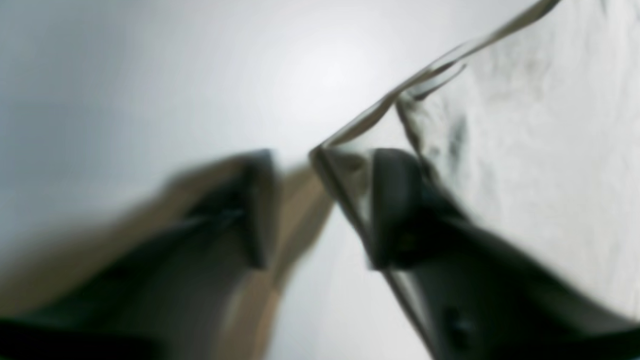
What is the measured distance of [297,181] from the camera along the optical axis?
0.14 m

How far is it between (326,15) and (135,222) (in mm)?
125

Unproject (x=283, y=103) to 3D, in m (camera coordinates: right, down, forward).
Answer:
(-0.017, -0.036, 0.136)

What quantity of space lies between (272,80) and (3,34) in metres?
0.09

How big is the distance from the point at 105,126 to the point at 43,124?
0.056ft

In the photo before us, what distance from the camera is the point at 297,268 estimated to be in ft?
0.48

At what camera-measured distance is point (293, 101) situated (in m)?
0.14

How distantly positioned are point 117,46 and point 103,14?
1.1 centimetres

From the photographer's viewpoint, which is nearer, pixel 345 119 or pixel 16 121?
pixel 16 121

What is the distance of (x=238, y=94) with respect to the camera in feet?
0.42

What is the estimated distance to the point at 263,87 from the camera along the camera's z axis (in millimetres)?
132

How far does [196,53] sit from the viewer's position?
0.387 ft

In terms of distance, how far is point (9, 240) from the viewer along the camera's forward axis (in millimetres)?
99

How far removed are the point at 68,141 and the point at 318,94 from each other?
0.10 meters

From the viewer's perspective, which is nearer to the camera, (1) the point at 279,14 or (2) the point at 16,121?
(2) the point at 16,121

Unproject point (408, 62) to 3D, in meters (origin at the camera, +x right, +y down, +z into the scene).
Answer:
(0.048, -0.064, 0.156)

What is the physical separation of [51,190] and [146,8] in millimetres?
74

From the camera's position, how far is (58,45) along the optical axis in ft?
0.32

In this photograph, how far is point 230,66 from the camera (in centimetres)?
12.4

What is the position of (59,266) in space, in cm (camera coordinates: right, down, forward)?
(-9.6, 3.2, 10.7)
